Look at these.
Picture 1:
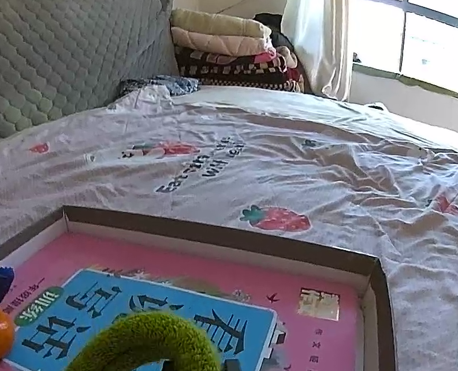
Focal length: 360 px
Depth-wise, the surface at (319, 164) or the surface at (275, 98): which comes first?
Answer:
surface at (319, 164)
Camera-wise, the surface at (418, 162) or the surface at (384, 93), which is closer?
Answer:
surface at (418, 162)
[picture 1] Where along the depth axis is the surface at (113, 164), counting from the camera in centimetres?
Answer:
51.2
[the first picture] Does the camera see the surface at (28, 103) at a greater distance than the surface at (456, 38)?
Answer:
no
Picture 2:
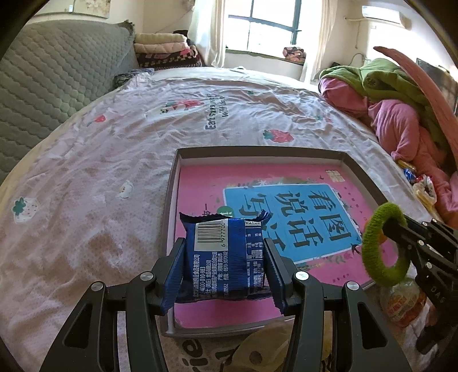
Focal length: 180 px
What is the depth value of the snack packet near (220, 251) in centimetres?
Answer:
10.3
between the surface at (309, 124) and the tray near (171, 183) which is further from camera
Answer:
surface at (309, 124)
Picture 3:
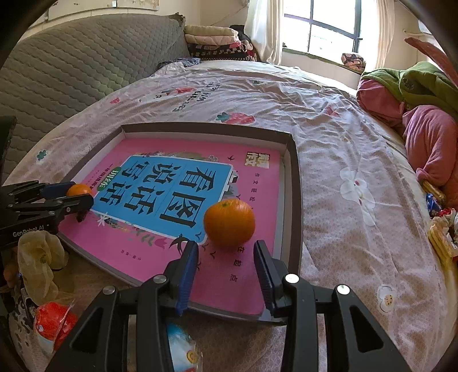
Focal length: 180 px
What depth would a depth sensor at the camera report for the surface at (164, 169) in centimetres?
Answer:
21.6
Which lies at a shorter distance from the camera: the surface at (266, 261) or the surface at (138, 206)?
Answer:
surface at (266, 261)
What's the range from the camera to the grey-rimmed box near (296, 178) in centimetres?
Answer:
16.6
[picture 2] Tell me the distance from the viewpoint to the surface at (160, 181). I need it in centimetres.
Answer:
22.9
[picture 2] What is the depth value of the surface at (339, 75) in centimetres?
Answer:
64.2
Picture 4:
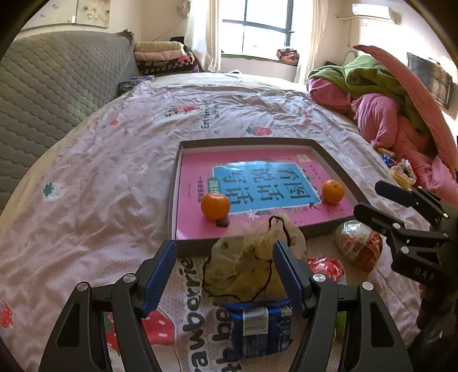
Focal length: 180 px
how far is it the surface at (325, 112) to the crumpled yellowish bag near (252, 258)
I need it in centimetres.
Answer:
71.6
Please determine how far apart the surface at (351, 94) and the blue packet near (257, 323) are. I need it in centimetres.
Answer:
105.2
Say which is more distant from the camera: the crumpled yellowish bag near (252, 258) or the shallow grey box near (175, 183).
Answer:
shallow grey box
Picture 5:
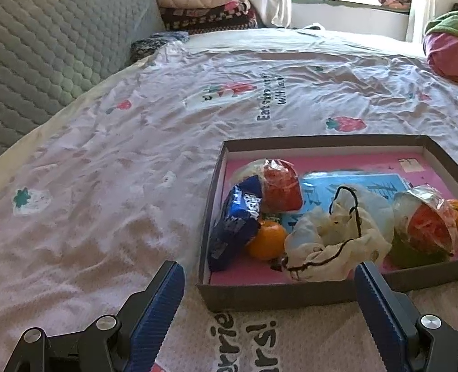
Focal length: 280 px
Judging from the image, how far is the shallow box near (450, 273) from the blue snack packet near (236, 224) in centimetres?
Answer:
19.1
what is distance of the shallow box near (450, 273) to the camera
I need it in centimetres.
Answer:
17.8
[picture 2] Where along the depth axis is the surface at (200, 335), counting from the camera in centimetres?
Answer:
8.9
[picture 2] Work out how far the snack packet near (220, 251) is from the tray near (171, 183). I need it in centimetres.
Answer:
12.3
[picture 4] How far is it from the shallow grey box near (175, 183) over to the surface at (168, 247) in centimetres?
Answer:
17.2
